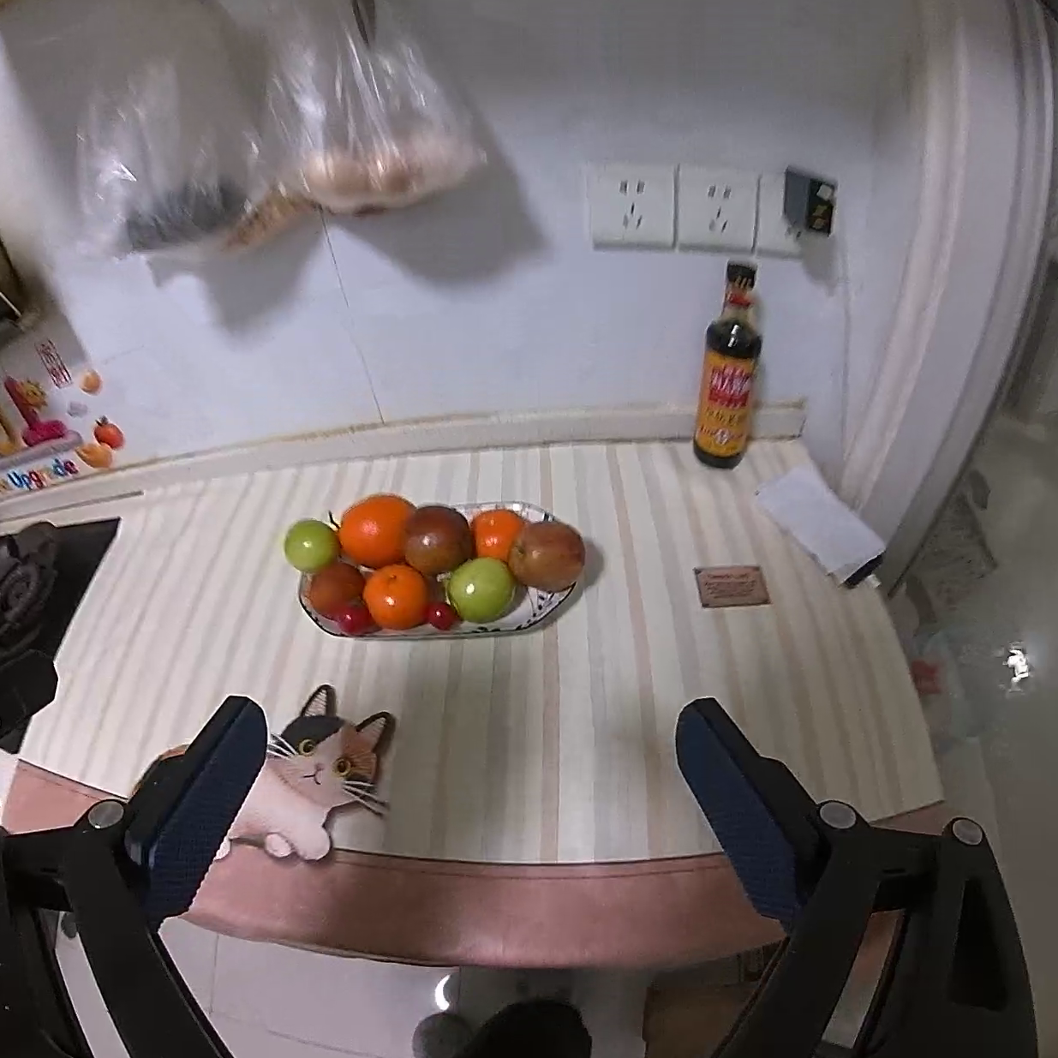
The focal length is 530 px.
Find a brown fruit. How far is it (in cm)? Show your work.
Position in the image: (546, 558)
Edges: (514, 544), (583, 567)
Apparent span = sqrt((583 - 514)**2 + (567 - 544)**2) = 73 px
Real span ~ 6.1 cm
Distance = focal length * real span / apparent span = 530 * 6.1 / 73 = 44.3 cm
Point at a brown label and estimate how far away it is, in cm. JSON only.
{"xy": [741, 585], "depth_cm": 46.6}
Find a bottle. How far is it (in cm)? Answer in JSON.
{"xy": [732, 337], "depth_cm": 45.4}
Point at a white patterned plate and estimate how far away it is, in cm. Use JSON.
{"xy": [532, 608], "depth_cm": 47.5}
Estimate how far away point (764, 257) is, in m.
0.427
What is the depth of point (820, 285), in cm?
43.7
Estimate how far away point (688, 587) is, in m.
0.475
